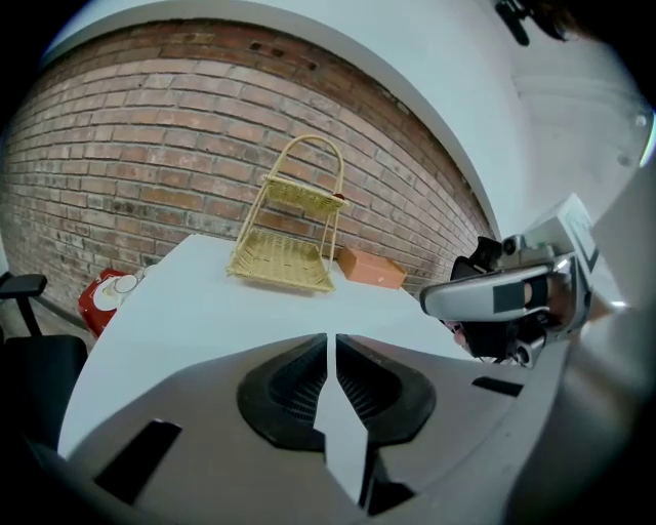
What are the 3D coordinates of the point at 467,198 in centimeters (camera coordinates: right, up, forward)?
(93.8, 42.9, 81.0)

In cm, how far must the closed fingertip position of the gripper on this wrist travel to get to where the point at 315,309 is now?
22.5

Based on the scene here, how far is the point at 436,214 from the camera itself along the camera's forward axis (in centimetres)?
75.2

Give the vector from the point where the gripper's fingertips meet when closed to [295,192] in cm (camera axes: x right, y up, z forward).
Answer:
(-7.0, 17.3, 14.3)

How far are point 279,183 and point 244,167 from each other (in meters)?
0.265

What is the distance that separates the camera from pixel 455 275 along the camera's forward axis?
2.822ft

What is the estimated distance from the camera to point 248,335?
0.205 m

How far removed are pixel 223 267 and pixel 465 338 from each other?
1.461ft

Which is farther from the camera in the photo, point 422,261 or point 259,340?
point 422,261

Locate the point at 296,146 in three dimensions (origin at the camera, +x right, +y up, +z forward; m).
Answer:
(-0.104, 0.350, 0.401)

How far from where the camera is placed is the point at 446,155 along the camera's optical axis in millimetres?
595

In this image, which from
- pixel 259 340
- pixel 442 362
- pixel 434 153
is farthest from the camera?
pixel 434 153

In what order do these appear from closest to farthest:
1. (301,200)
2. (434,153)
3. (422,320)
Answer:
(301,200)
(422,320)
(434,153)

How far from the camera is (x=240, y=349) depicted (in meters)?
0.180

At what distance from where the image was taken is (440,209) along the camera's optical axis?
74.6 cm

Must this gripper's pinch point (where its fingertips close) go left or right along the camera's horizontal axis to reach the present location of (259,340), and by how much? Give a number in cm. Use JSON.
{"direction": "left", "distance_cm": 11.5}

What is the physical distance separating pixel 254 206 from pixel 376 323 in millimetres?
378

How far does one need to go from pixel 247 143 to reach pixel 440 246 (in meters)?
1.137

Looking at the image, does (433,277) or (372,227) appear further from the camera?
(433,277)

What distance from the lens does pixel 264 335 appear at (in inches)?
8.57

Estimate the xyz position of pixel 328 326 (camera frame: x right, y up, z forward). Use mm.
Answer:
(-5, -129, 289)

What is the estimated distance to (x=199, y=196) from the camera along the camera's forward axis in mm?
359

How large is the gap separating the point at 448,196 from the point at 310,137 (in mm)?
855

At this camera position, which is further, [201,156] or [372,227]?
[372,227]

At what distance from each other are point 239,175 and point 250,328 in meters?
0.420

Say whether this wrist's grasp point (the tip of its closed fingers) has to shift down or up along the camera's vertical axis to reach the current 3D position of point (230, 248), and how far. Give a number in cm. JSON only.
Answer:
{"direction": "up", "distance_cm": 8.9}

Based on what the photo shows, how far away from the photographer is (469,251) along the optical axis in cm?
114.9
